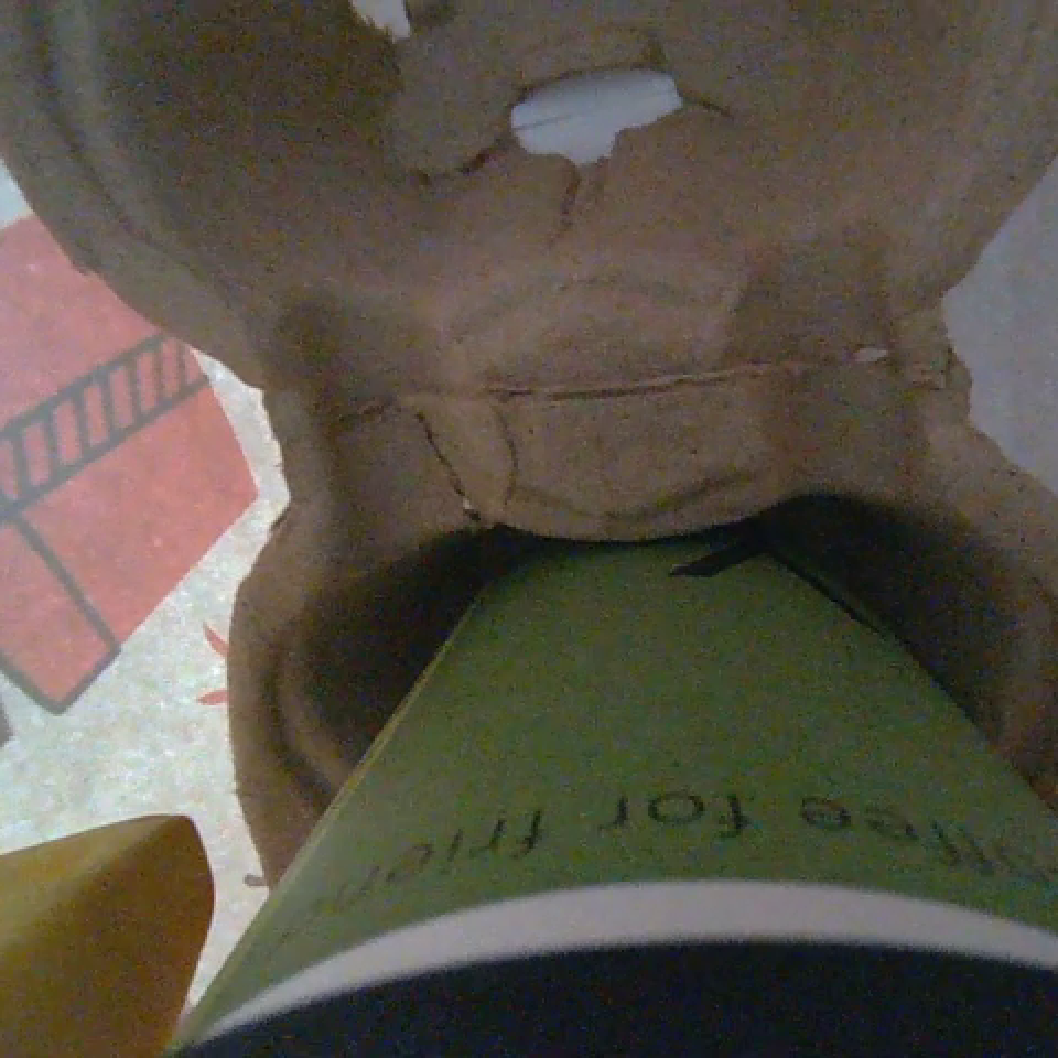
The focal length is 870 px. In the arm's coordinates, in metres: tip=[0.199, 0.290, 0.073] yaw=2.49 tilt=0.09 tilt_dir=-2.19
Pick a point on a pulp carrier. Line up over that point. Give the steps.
Pulp carrier: pixel (653, 287)
Where the gripper would land: (632, 600)
Offset right in the picture ≈ 0.003 m
Offset up in the picture ≈ 0.057 m
Picture right, in the arm's axes = (cos(yaw), sin(yaw)) = (cos(2.49), sin(2.49)) = (-0.795, 0.606)
Picture up, in the arm's axes = (-sin(yaw), cos(yaw)) = (-0.606, -0.795)
Move = offset right × picture right + offset up × picture up = 0.003 × (-0.795, 0.606) + 0.057 × (-0.606, -0.795) = (-0.037, -0.043) m
Goal = tip + move = (0.199, 0.290) + (-0.037, -0.043) = (0.162, 0.247) m
Distance to move = √((-0.037)² + (-0.043)²) = 0.057 m
Lined up before the move (within 0.02 m)? 0.057 ≥ 0.02, so no
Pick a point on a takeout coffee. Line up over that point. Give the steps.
Takeout coffee: pixel (699, 770)
Where the gripper would land: (632, 600)
Offset right in the picture ≈ 0.004 m
Offset up in the picture ≈ 0.031 m (measured in the arm's xy plane; from this camera angle, the point appears below the landing spot)
Picture right, in the arm's axes = (cos(yaw), sin(yaw)) = (cos(2.49), sin(2.49)) = (-0.795, 0.606)
Picture up, in the arm's axes = (-sin(yaw), cos(yaw)) = (-0.606, -0.795)
Move = offset right × picture right + offset up × picture up = 0.004 × (-0.795, 0.606) + 0.031 × (-0.606, -0.795) = (-0.022, -0.022) m
Goal = tip + move = (0.199, 0.290) + (-0.022, -0.022) = (0.177, 0.268) m
Distance to move = √((-0.022)² + (-0.022)²) = 0.031 m
Lined up before the move (within 0.02 m)? 0.031 ≥ 0.02, so no
